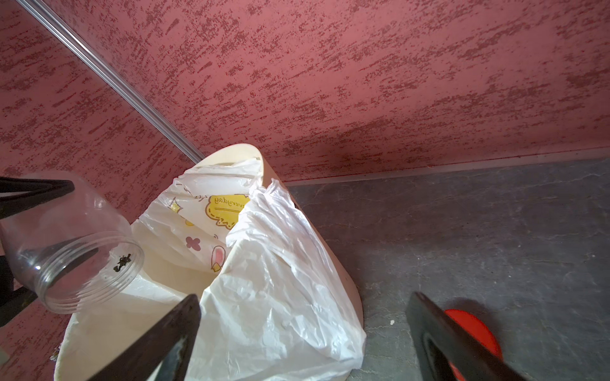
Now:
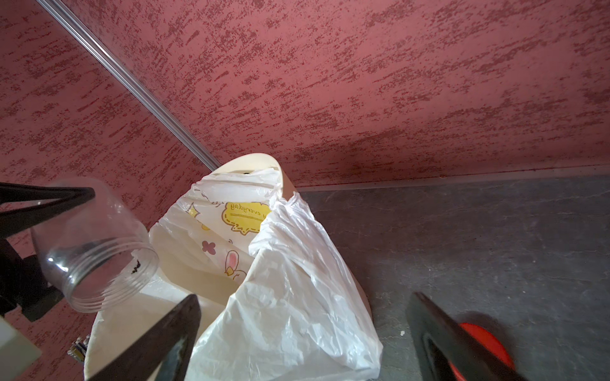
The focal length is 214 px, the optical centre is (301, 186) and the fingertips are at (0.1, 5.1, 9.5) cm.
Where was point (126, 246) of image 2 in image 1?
[107, 241]
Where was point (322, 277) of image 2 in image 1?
[303, 266]
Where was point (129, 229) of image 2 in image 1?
[109, 224]
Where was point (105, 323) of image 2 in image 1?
[80, 325]
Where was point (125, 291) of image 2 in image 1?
[106, 292]
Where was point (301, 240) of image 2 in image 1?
[280, 229]
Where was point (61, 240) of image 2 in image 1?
[33, 237]
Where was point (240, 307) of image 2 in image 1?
[216, 301]
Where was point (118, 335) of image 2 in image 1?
[96, 337]
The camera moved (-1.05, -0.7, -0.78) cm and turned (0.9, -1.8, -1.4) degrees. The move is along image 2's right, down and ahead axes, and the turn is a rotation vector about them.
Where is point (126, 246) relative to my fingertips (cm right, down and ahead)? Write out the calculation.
Same point in image 1: (107, 241)
Lens distortion: small
With the camera's turn undone = (107, 241) rotated by (-0.9, 1.8, 1.4) degrees = (117, 238)
Disparity in x = 117 − 126 = -9 px, too small to triangulate
Estimated depth ≈ 19.5 cm
Right of the camera ≈ -15.9 cm
Down from the camera ≈ 5.2 cm
From the fingertips = (right, down, depth) − fingertips = (-15.9, 5.2, 19.5) − (0.1, 5.1, 9.5) = (-16.0, 0.1, 10.0) cm
Would the fingertips close on that exact spot? no
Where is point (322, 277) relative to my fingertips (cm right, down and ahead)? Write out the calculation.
Same point in image 1: (303, 266)
Lens distortion: small
With the camera's turn undone = (303, 266) rotated by (-0.9, 1.8, 1.4) degrees = (308, 270)
Disparity in x = 308 − 322 = -14 px
Pixels from centre = 308 − 301 = 7 px
Depth = (focal length × move right − pixels from centre × move ahead) ÷ disparity = (214 × (-1.05) − 7 × (-0.78)) ÷ (-14) = (-224.7 − (-5.46)) ÷ (-14) = -219.24 ÷ (-14) = 15.7 cm
Right of the camera ≈ 1.5 cm
Down from the camera ≈ 6.2 cm
From the fingertips = (right, down, depth) − fingertips = (1.5, 6.2, 15.7) − (0.1, 5.1, 9.5) = (1.4, 1.1, 6.2) cm
Would the fingertips close on that exact spot? no
